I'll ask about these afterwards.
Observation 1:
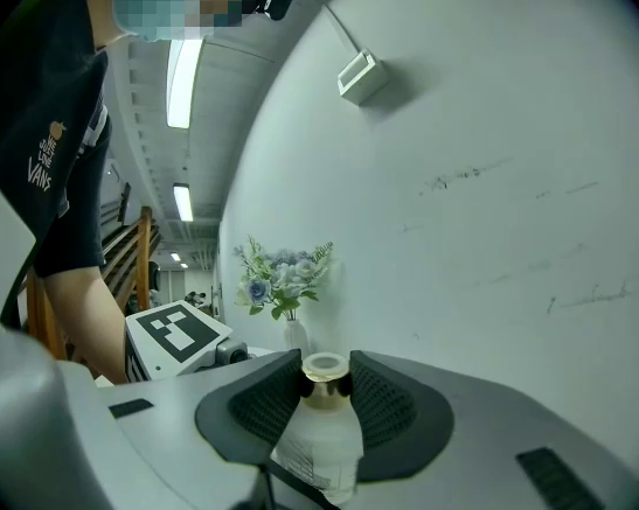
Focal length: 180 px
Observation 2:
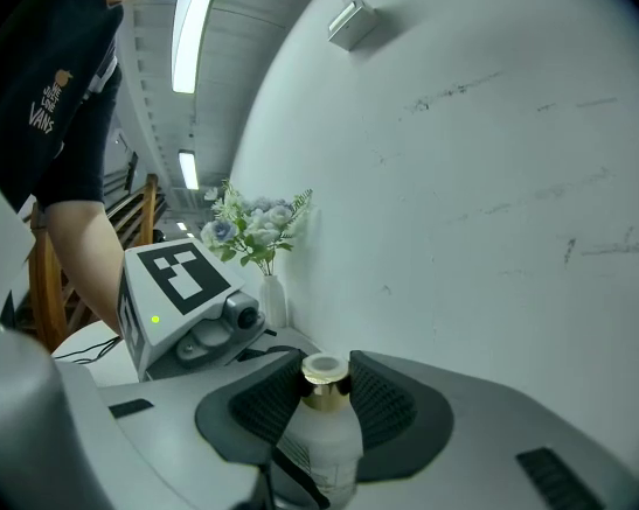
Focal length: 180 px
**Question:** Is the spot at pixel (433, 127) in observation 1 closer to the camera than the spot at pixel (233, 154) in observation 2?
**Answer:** yes

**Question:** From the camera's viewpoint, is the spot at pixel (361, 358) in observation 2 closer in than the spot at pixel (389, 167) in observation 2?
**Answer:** yes

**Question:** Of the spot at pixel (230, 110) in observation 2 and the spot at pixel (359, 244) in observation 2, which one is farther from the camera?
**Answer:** the spot at pixel (230, 110) in observation 2

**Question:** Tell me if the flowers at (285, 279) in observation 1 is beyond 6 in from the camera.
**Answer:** yes

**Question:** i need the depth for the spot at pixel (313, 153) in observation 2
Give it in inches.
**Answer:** roughly 12.9 in

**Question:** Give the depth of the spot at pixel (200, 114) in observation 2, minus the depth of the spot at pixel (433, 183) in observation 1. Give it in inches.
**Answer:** 54.7 in

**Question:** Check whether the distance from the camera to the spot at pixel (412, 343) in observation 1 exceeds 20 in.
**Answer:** no

